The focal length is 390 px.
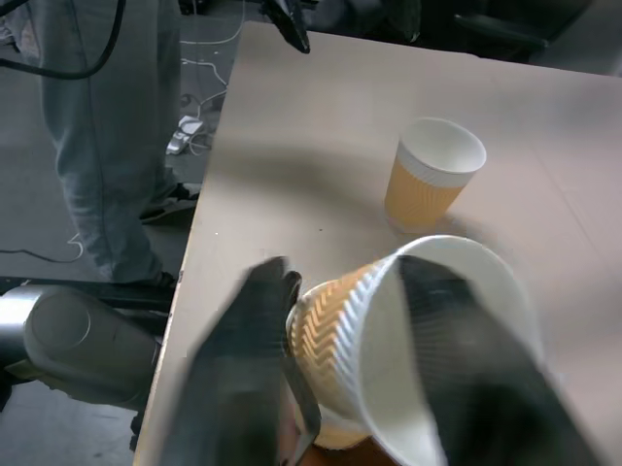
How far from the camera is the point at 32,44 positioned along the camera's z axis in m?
0.52

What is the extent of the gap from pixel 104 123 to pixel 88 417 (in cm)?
67.1

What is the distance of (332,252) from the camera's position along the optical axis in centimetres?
33.3

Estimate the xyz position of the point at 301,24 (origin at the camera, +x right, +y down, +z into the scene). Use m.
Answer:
(-0.003, -0.133, 0.242)

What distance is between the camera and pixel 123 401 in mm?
426

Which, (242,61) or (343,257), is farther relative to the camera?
(242,61)

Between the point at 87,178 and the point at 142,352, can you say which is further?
the point at 87,178

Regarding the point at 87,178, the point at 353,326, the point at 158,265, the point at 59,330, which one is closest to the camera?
the point at 353,326

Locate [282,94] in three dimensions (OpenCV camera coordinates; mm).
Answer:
(-29, -170, 470)

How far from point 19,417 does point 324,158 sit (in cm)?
93.7

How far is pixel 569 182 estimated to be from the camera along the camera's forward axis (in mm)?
451

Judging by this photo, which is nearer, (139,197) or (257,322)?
(257,322)

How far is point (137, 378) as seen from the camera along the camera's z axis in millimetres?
421

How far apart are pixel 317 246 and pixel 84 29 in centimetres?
45.6

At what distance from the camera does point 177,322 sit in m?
0.28

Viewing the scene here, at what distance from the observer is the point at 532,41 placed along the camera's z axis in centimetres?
86.2

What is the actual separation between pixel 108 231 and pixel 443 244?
0.87 meters

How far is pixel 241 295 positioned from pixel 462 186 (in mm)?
283

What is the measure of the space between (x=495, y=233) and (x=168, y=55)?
1.983ft

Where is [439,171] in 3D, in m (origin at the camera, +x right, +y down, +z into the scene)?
(0.103, -0.047, 0.295)

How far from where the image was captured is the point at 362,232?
0.35 metres

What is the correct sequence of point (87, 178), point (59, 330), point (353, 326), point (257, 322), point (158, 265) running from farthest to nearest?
point (158, 265)
point (87, 178)
point (59, 330)
point (353, 326)
point (257, 322)

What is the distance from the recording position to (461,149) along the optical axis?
0.33 metres
